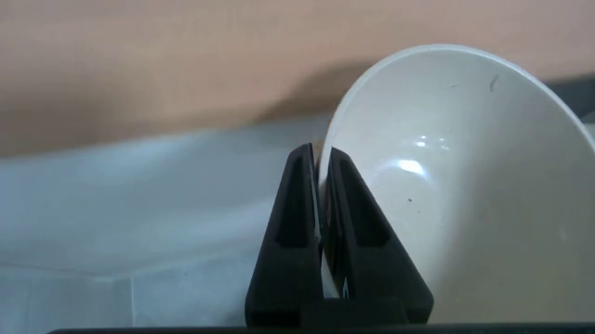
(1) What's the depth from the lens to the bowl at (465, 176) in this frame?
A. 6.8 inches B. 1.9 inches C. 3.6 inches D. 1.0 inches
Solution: A.
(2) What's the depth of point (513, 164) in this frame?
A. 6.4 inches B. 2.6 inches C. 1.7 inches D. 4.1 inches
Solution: A.
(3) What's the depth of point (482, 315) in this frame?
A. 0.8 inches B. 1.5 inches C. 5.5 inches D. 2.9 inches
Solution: C.
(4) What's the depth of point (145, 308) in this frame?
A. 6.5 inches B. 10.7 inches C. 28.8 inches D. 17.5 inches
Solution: C.
